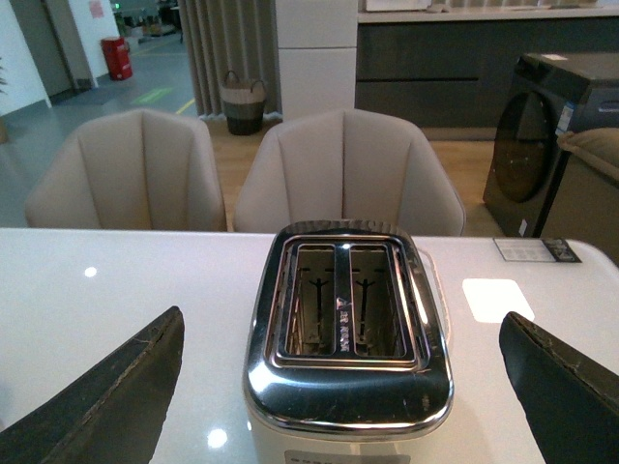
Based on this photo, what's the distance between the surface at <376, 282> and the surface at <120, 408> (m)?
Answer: 0.356
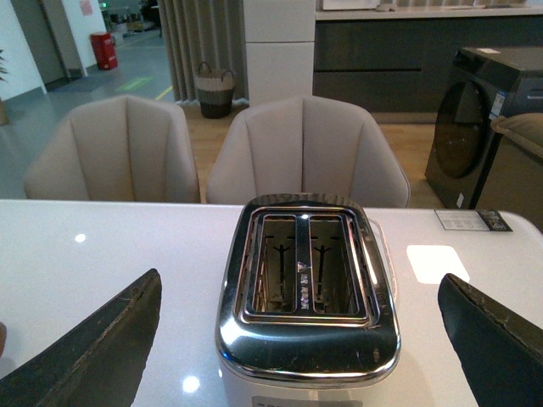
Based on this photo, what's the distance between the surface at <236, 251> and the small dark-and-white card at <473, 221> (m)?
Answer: 0.573
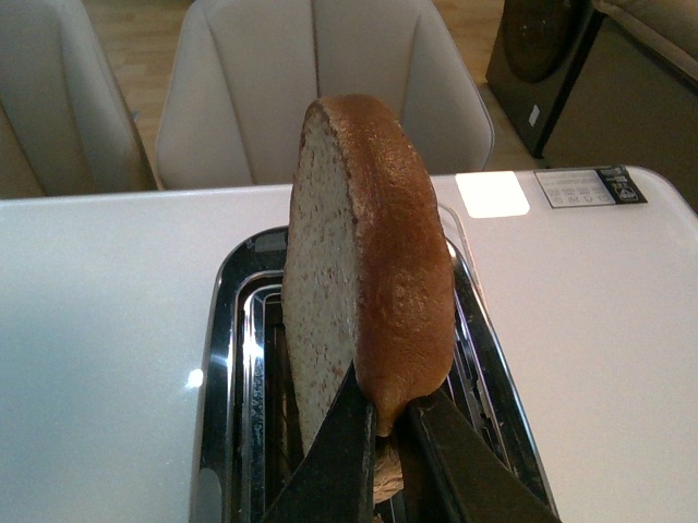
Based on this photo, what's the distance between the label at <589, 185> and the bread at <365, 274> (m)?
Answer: 0.605
